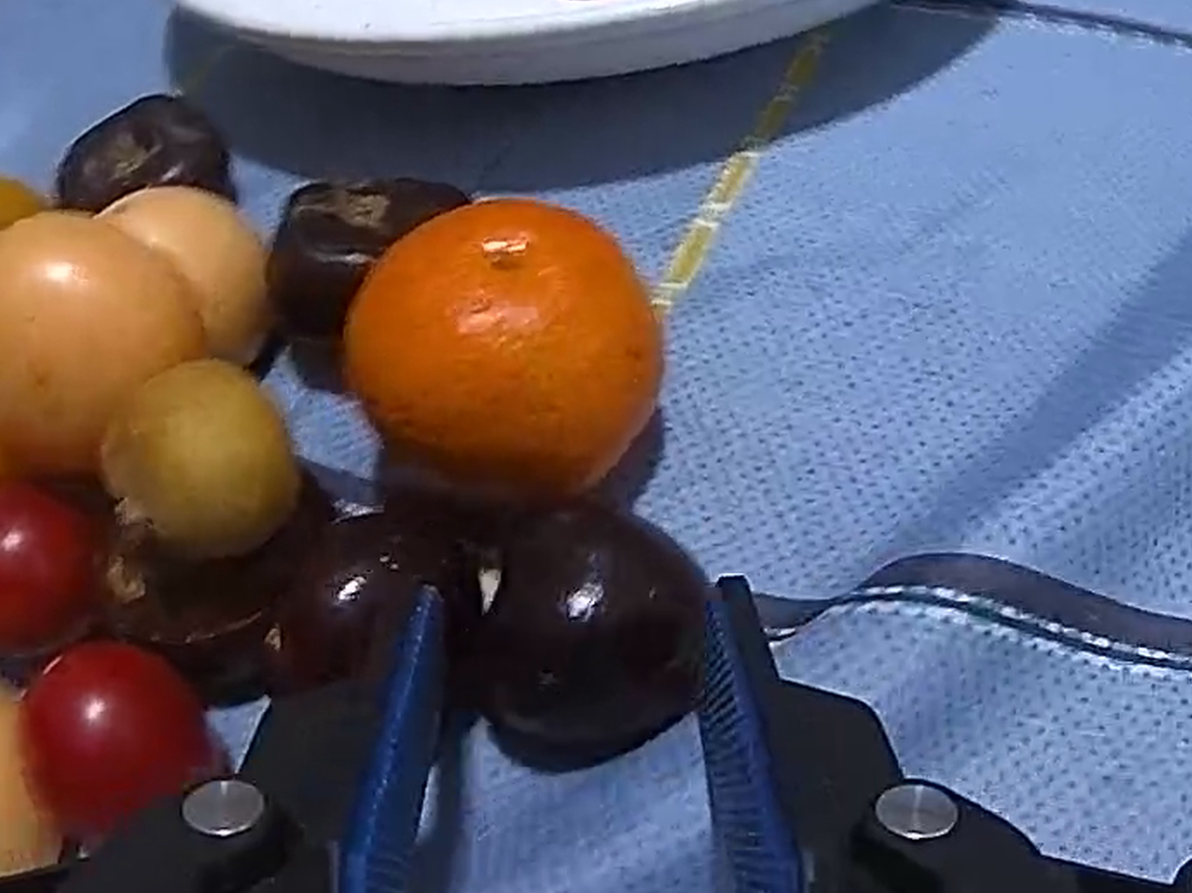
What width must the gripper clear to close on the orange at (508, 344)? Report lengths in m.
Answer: 0.046 m.
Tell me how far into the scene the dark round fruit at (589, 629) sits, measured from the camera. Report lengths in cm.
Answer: 12.5 cm.
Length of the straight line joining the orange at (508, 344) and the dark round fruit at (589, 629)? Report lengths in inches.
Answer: 1.6 in.
